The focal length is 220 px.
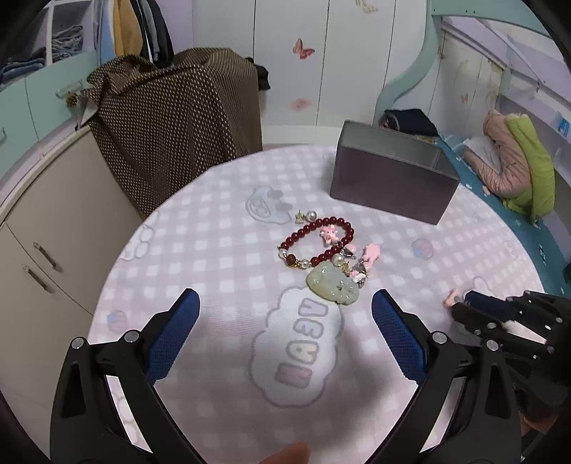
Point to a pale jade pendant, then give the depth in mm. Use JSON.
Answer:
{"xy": [334, 289], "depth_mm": 164}

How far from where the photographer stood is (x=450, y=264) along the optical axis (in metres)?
0.182

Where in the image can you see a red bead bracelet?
(316, 241)

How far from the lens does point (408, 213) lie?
0.738 feet

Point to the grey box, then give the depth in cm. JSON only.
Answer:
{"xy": [389, 178], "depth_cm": 20.5}

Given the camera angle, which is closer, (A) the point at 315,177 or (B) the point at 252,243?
(B) the point at 252,243

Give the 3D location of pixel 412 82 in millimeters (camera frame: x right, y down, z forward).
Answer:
(795, -924, 975)

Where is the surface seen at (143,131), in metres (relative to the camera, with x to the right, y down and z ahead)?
(-0.435, -0.299, 0.516)

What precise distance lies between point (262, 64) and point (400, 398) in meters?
1.370

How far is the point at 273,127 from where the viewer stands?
1206 mm

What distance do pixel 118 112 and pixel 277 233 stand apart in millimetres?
667

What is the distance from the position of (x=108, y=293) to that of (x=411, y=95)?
5.320 feet

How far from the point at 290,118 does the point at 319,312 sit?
51.49 inches

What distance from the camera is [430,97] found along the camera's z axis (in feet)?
3.407

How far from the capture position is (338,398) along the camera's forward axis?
0.356ft

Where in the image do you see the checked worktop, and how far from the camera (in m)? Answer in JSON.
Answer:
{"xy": [221, 250], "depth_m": 0.193}

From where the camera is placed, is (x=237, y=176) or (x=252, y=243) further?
(x=237, y=176)

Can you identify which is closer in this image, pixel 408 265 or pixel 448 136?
pixel 408 265

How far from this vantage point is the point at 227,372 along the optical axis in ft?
0.396

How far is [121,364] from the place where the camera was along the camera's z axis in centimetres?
4.6

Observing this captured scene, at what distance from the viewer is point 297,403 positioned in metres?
0.107
